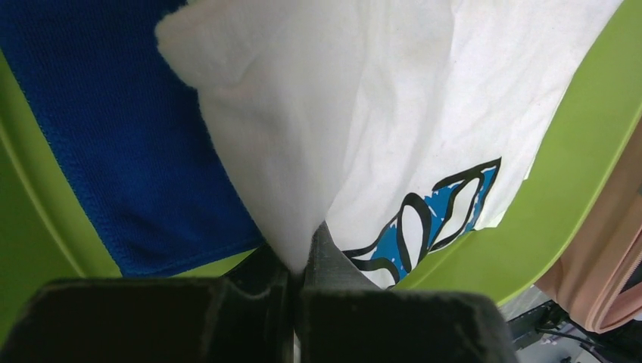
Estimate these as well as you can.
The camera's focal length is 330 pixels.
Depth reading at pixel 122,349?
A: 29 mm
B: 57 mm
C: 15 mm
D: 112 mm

A

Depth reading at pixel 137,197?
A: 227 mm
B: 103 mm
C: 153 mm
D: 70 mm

C

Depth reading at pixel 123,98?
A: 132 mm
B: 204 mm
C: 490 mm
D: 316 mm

A

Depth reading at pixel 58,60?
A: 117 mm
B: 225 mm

A

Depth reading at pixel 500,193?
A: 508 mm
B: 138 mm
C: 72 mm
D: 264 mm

D

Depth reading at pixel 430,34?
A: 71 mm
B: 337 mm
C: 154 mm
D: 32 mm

C

